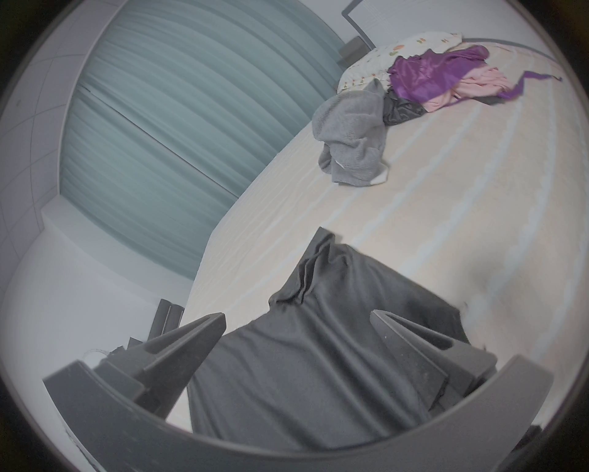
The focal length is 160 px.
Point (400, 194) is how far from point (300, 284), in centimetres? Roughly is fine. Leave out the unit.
19
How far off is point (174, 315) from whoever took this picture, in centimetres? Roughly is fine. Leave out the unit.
169
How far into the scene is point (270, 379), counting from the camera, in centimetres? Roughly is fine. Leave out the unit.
18
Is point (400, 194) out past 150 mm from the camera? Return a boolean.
true
